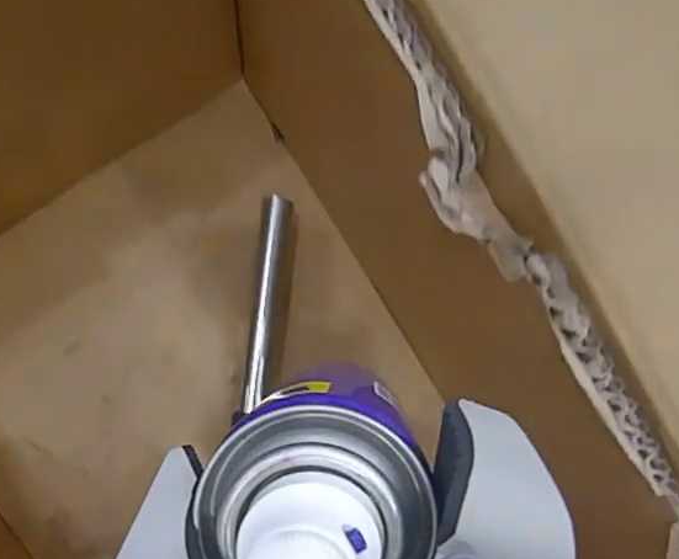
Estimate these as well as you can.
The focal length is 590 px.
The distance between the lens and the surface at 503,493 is 0.10 metres.
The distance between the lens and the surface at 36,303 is 0.29 metres.
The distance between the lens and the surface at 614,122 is 0.16 metres.
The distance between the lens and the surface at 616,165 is 0.16 metres.
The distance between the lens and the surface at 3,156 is 0.24 metres.
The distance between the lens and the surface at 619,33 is 0.16 metres.
